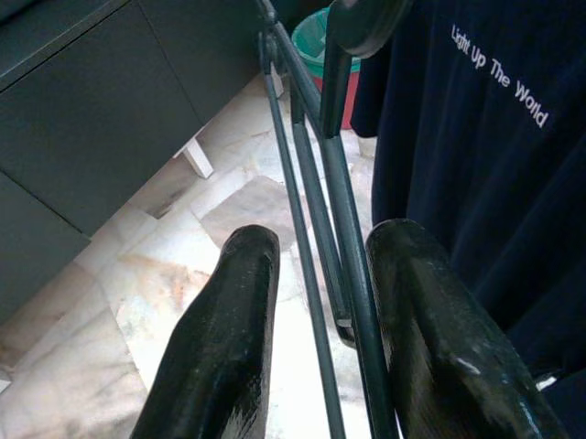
Point 373,332 lies at roughly 8.6 cm from the camera.
In terms of distance to the camera, between point 503,353 and point 307,33 the larger belongs to point 307,33.
From the viewpoint of this photo, point 331,122 is 10.5 cm away.
Measured from the camera, the closer of point 189,142 and point 246,330 is point 246,330.
Relative to the camera, point 224,184 sits at a depth of 109.2 cm.
